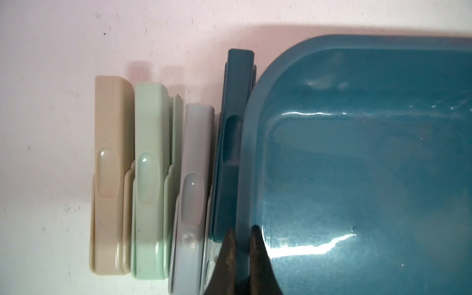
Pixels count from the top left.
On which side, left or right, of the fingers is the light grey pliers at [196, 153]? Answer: left
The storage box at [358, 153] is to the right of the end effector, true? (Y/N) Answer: Y
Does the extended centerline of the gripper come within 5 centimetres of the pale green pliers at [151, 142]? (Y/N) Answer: N
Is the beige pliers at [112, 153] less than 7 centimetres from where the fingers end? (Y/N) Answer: N
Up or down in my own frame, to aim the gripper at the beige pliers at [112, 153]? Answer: up
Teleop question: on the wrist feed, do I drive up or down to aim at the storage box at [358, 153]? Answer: up
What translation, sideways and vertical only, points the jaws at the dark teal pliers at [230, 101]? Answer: left 0.4 centimetres and up 6.0 centimetres
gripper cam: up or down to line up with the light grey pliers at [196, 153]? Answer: up
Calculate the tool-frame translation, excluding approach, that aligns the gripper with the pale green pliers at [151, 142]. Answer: left 6.1 centimetres and up 3.7 centimetres
